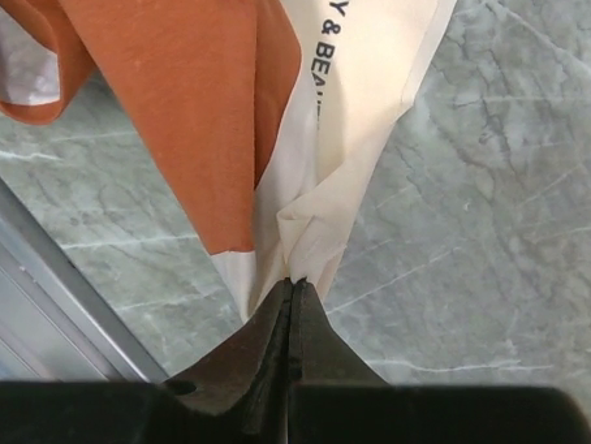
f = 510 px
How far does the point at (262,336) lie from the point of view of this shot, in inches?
Somewhere near 3.9 in.

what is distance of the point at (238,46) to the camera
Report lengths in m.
Its depth is about 0.139 m.

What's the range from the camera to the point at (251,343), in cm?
Depth: 9.6 cm.

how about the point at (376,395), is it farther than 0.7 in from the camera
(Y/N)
Y

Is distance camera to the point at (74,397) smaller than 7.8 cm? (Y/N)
Y

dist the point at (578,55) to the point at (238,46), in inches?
It comes to 6.0 in.

